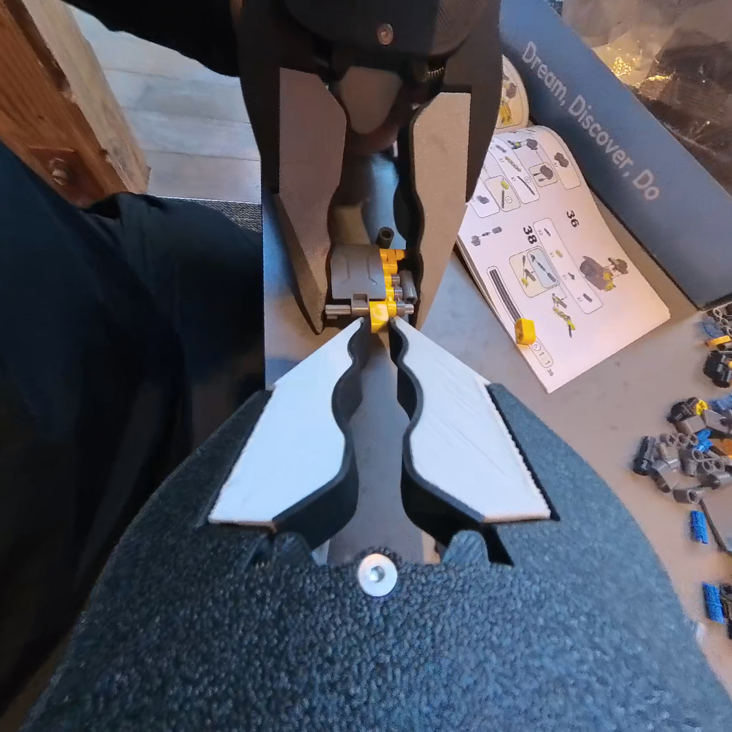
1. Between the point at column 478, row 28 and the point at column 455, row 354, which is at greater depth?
The point at column 455, row 354
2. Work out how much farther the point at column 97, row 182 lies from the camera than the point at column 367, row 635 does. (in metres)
0.751 meters
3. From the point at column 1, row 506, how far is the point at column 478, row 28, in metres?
0.248 meters
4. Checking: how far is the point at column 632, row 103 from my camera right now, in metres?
0.211 meters
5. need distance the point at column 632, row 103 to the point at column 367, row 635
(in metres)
0.318 meters
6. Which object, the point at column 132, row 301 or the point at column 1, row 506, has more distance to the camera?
The point at column 132, row 301
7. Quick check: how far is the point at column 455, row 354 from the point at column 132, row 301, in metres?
0.198 meters
